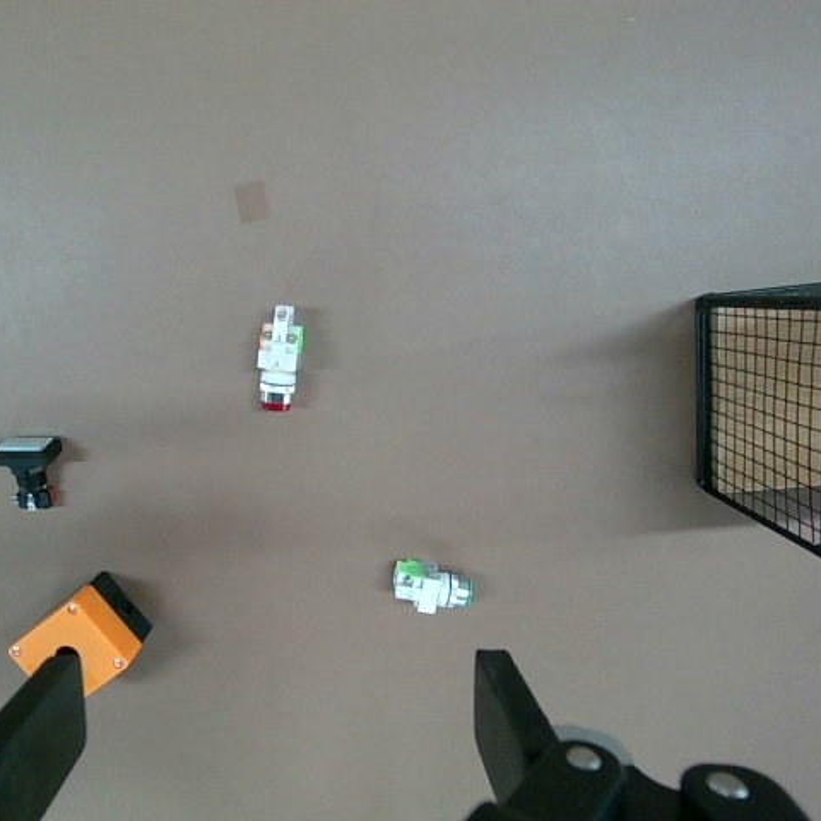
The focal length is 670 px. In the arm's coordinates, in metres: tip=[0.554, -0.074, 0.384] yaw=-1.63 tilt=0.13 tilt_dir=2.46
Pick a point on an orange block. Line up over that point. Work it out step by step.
Orange block: pixel (98, 623)
Going straight down, the gripper lands at: (349, 399)
Gap right in the image: about -0.204 m
Gap up in the image: about -0.170 m
Image right, in the arm's axes = (cos(yaw), sin(yaw)) = (cos(-1.63), sin(-1.63)) = (-0.059, -0.998)
Image up, in the arm's axes = (-sin(yaw), cos(yaw)) = (0.998, -0.059)
Move = gap right * image right + gap up * image up = -0.204 * (-0.059, -0.998) + (-0.170) * (0.998, -0.059) = (-0.158, 0.214) m
New position = tip + move = (0.554, -0.074) + (-0.158, 0.214) = (0.396, 0.140) m
Length of the move = sqrt((-0.158)^2 + 0.214^2) = 0.266 m
Lined up to begin with (within 0.02 m)? 0.266 >= 0.02, so no
